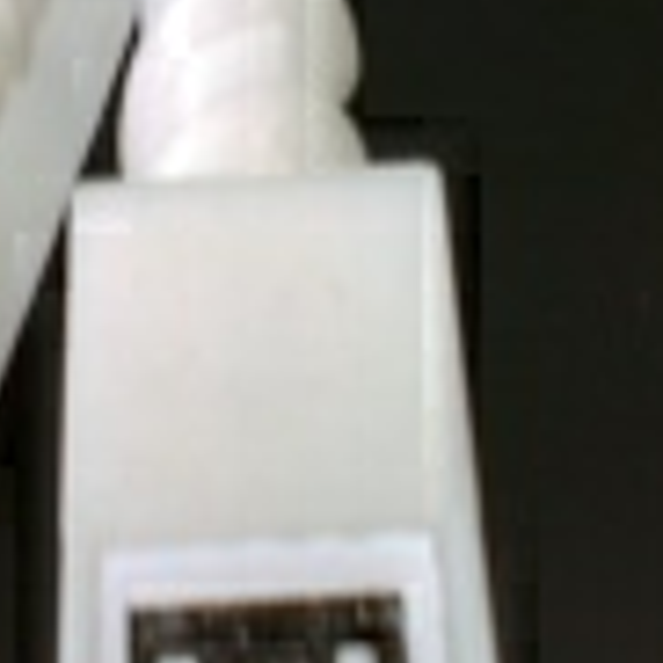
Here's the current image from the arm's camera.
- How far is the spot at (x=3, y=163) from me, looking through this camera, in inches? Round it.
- The depth is 8 in.
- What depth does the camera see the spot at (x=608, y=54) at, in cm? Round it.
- Looks like 23 cm.
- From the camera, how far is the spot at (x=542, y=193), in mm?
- The camera is 216 mm from the spot at (x=542, y=193).
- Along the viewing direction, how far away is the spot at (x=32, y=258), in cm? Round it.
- It's 19 cm away.
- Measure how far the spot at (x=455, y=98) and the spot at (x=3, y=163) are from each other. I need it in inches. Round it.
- I get 3 in.
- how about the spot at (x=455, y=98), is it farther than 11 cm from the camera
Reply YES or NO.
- YES
